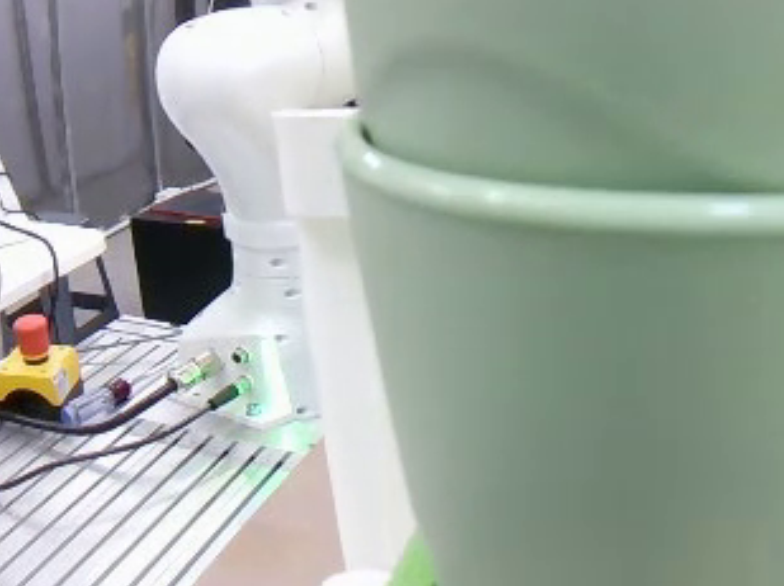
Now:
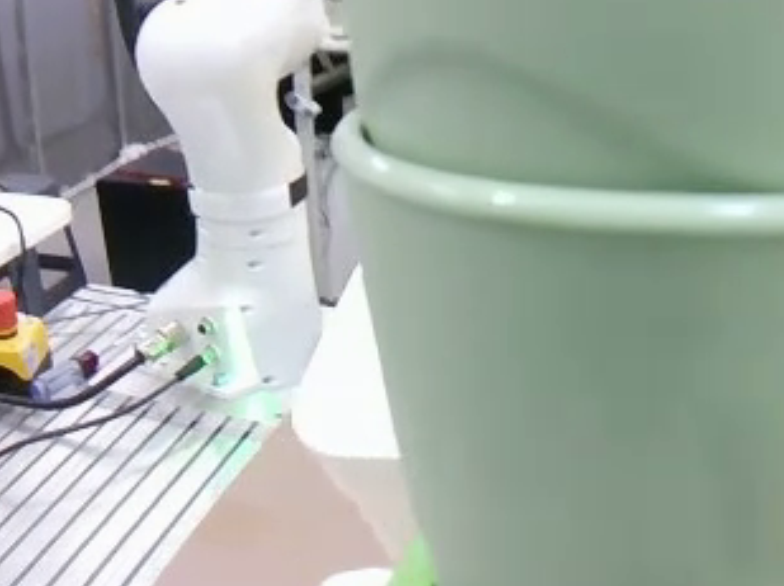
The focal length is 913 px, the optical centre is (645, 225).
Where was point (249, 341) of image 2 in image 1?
[283, 370]
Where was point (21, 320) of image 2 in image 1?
[53, 348]
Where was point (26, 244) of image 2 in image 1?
[59, 272]
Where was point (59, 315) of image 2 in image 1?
[91, 345]
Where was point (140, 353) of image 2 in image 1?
[173, 381]
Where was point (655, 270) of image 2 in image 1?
moved
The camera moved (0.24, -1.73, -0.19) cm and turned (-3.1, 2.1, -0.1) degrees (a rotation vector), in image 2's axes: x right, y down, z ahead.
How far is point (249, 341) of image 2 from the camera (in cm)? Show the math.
In image 1: (283, 370)
Lens distortion: too large to triangulate
Depth ~ 83.5 cm
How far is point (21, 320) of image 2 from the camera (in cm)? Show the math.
In image 1: (53, 348)
Lens distortion: too large to triangulate
Depth ~ 81.5 cm
